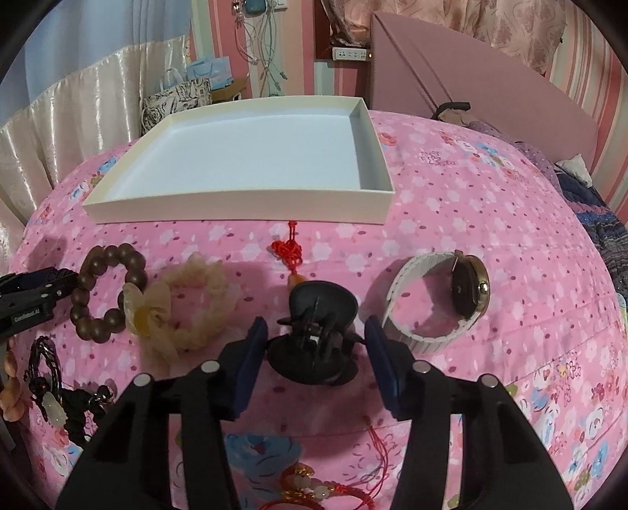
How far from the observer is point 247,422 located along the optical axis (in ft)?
0.350

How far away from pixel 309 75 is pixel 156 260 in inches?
42.45

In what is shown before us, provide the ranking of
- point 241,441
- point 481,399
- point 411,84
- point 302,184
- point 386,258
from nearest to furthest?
point 481,399
point 241,441
point 386,258
point 302,184
point 411,84

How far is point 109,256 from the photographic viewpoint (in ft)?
0.536

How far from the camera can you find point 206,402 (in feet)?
0.184

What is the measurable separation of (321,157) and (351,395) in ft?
0.759

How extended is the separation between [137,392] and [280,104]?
0.387 m

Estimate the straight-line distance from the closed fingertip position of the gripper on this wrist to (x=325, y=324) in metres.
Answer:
0.029

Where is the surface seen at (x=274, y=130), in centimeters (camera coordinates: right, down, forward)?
(-5.5, -17.6, 29.9)

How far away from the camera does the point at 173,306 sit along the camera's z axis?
15.0 centimetres

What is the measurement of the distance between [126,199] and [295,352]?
0.694ft

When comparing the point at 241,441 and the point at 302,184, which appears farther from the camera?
the point at 302,184

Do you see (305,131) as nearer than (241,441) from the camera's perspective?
No

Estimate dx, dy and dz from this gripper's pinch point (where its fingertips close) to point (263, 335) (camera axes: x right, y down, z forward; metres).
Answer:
(-0.024, -0.002, -0.026)

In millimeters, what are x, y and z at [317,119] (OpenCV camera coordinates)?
(5, -207, 320)

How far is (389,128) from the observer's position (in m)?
0.299

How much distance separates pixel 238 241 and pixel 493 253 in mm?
217

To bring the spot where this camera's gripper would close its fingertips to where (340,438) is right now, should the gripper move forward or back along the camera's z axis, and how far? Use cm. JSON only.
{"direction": "back", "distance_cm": 2.7}

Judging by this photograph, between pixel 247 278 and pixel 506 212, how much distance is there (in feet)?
0.863

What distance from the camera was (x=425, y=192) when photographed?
0.703ft

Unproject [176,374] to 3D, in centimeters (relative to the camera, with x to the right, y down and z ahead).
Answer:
(-8.6, 7.3, 12.0)

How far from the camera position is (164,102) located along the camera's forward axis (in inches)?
21.55

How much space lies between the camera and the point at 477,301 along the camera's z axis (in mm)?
119

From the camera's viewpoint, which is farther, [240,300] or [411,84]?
[411,84]

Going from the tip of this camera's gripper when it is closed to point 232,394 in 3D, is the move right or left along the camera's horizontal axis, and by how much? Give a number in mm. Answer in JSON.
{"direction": "left", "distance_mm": 27}

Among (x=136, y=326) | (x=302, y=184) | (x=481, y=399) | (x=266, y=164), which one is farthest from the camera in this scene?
(x=266, y=164)

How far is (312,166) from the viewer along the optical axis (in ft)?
0.800
